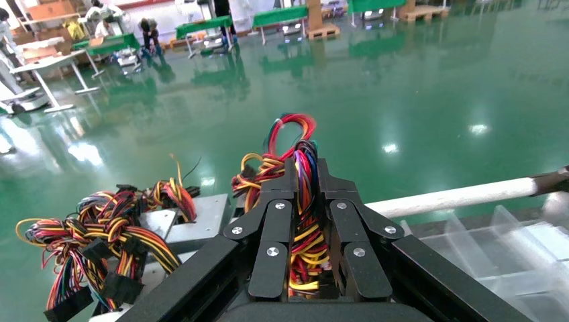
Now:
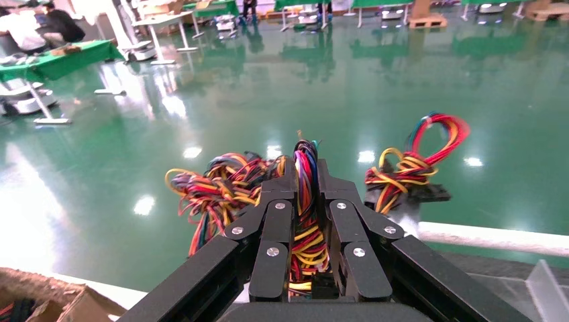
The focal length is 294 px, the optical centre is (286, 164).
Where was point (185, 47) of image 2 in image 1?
[84, 88]
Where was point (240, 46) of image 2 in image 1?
[148, 79]
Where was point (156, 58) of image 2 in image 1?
[49, 105]
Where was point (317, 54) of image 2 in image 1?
[230, 75]
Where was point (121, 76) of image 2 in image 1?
[8, 131]
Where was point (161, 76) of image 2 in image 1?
[61, 124]
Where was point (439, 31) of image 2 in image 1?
[335, 39]
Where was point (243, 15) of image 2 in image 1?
[146, 47]
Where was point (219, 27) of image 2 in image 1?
[120, 62]
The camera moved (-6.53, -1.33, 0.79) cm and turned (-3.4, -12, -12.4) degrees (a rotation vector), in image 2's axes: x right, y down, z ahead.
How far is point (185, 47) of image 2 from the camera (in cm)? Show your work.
Match in image 1: (84, 88)
Lens distortion: small
Without the rotation = (84, 88) rotated by (3.4, 12, 12.4) degrees = (181, 46)
Shift in x = 181 − 185 = -4 px, too small to triangulate
Estimated depth ≈ 516.3 cm
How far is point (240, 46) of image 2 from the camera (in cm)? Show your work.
Match in image 1: (148, 79)
Lens distortion: small
Without the rotation = (148, 79) rotated by (3.4, 12, 12.4) degrees = (237, 46)
Shift in x = 237 − 240 = -3 px, too small to triangulate
Estimated depth ≈ 493.6 cm
